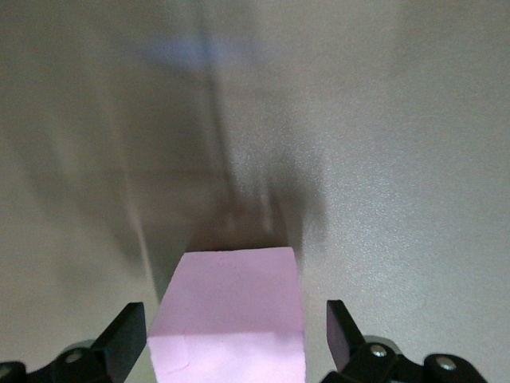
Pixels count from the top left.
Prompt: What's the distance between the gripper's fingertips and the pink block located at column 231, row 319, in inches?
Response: 1.4

